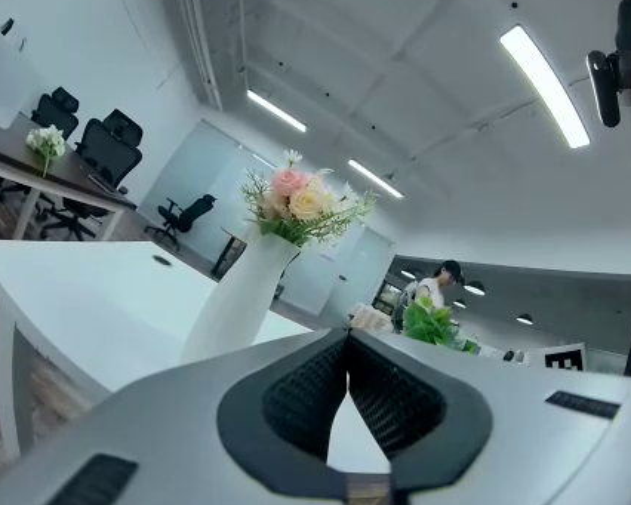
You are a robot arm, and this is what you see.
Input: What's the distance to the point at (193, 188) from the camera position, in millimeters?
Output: 4222 millimeters
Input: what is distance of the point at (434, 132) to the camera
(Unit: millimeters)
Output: 3043 millimeters
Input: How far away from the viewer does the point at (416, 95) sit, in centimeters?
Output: 257.5 centimeters
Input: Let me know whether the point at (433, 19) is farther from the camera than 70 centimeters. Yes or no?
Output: yes
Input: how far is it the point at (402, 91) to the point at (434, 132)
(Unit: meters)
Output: 0.915 meters
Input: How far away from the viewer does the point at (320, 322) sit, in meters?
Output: 4.678 meters
